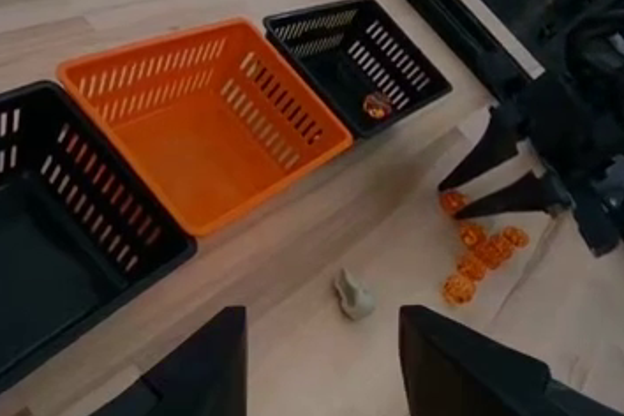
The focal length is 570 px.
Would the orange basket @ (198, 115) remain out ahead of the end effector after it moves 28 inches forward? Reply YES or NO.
NO
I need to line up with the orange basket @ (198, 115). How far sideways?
Left by 68 millimeters
